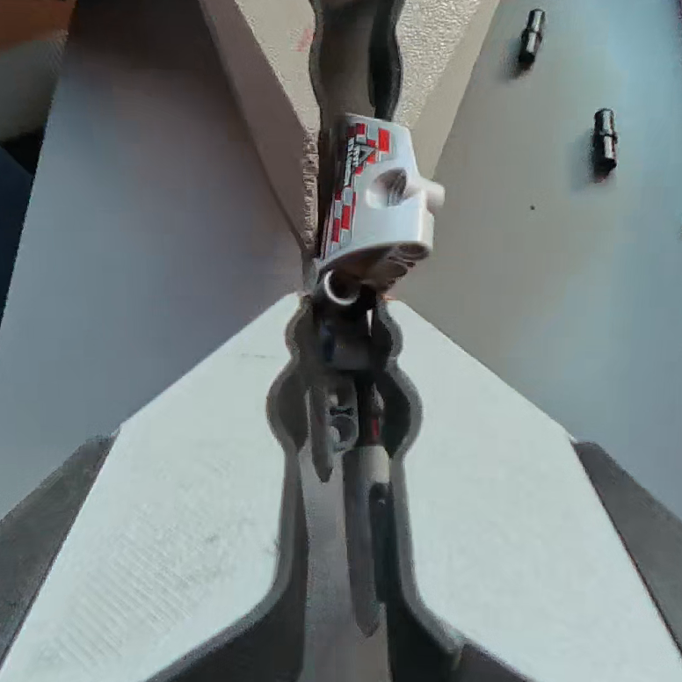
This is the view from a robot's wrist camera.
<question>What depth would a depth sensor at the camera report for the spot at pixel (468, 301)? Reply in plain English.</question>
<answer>About 178 millimeters.</answer>
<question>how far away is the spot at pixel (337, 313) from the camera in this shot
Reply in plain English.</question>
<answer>Somewhere near 141 millimeters.</answer>
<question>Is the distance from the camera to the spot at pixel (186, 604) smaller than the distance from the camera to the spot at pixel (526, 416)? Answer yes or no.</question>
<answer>Yes.</answer>
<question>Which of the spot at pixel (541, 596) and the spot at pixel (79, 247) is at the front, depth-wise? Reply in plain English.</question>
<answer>The spot at pixel (541, 596) is in front.</answer>
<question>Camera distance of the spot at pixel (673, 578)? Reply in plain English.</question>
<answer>Roughly 75 millimeters.</answer>
